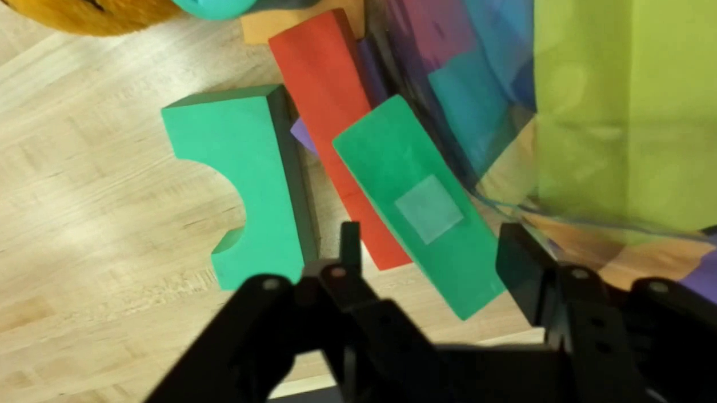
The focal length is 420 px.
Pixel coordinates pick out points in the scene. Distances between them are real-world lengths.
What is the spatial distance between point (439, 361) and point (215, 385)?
0.043 m

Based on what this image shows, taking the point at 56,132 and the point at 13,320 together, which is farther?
the point at 13,320

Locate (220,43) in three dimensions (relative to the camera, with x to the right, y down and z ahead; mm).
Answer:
(-95, -109, 289)

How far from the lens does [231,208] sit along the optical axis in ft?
1.146

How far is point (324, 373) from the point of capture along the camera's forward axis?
41.4 cm

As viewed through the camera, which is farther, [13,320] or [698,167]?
[13,320]

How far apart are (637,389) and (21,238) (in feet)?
1.590

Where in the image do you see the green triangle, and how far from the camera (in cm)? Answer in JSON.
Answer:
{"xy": [392, 150], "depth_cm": 17.7}

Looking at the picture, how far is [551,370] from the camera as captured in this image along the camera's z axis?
0.288 feet

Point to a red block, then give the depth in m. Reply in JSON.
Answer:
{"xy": [329, 104], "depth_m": 0.219}

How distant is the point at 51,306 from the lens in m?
0.429

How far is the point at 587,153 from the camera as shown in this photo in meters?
0.127

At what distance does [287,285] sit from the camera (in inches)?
4.51

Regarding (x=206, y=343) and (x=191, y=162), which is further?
(x=191, y=162)

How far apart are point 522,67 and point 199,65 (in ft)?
0.783

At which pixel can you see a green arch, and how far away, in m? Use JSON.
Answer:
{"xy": [255, 184], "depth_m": 0.294}

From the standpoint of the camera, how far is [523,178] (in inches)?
6.21

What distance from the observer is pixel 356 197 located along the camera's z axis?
0.792ft

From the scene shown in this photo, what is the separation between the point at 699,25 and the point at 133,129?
1.121 feet

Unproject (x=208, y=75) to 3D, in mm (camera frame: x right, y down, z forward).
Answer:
(-107, -91, 300)
